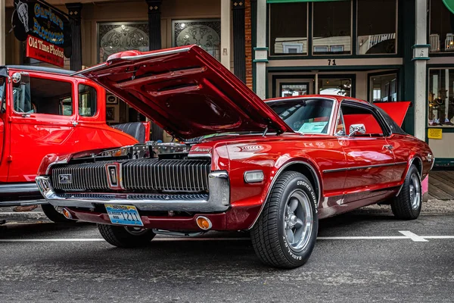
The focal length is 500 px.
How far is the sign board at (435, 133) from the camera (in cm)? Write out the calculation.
Edges: (427, 133), (442, 133)
Real size ≈ 35.9 cm
Size in pixels = 442 − 427 = 15 px
Distance from the camera = focal length × real size ÷ size in pixels = 500 × 35.9 ÷ 15 = 1196.7 cm
